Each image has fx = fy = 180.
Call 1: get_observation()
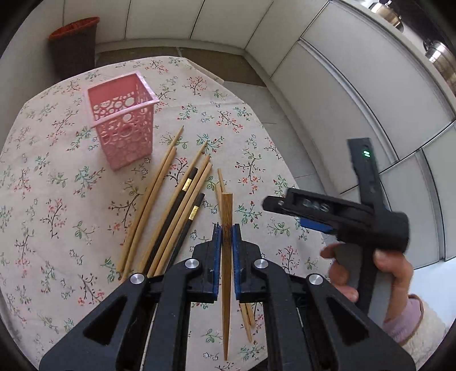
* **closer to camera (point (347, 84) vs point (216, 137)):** point (216, 137)
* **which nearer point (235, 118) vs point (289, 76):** point (235, 118)
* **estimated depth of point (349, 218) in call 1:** 4.5in
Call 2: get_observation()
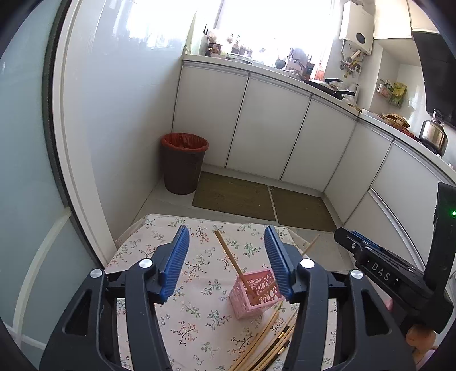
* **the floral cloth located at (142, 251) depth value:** 15.5in
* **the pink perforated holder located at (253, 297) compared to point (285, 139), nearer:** the pink perforated holder located at (253, 297)
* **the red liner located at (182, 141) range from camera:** 40.5in
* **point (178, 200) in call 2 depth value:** 38.3in
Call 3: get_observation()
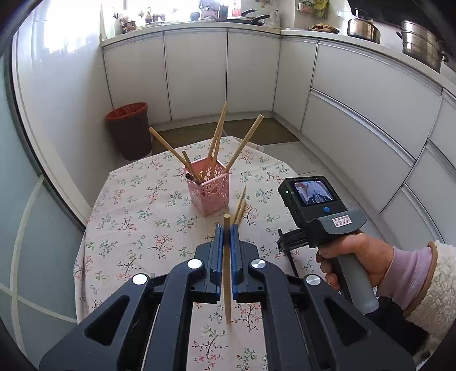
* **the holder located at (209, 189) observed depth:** 13.6in
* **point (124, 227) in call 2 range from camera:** 26.3in
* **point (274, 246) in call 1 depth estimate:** 10.1in
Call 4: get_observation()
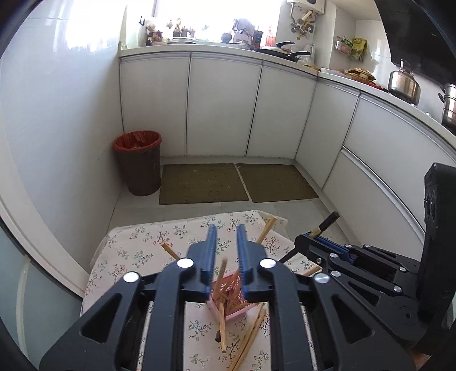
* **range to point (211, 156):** 46.8in
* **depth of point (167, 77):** 30.6in
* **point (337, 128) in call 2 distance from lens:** 38.9in
